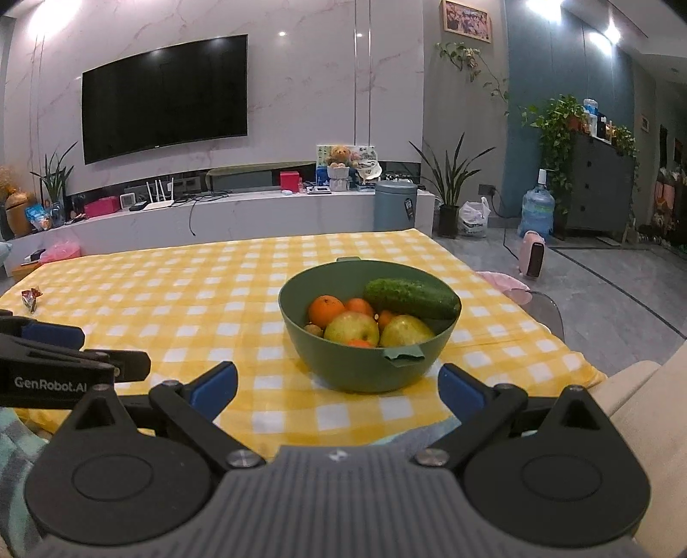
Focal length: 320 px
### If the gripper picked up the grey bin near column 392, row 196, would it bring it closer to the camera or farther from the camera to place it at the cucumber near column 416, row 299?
closer

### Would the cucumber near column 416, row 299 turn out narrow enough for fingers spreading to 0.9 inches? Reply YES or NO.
NO

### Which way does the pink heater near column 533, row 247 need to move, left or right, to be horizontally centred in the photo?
left

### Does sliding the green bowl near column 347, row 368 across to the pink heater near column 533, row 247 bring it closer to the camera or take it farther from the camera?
farther

